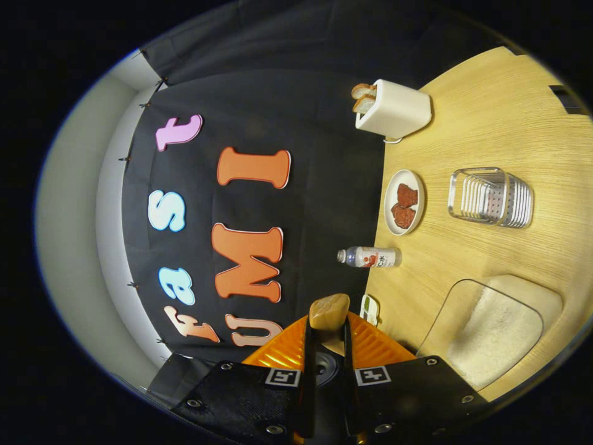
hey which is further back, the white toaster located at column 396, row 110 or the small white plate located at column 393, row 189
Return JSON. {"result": "small white plate"}
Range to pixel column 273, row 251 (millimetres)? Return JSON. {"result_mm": 784}
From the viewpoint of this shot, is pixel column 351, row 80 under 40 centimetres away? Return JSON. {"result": false}
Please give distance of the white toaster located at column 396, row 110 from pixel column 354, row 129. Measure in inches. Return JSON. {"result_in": 15.4}
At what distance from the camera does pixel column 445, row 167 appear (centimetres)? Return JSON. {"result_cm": 32.6}
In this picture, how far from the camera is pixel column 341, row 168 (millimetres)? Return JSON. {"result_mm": 728}
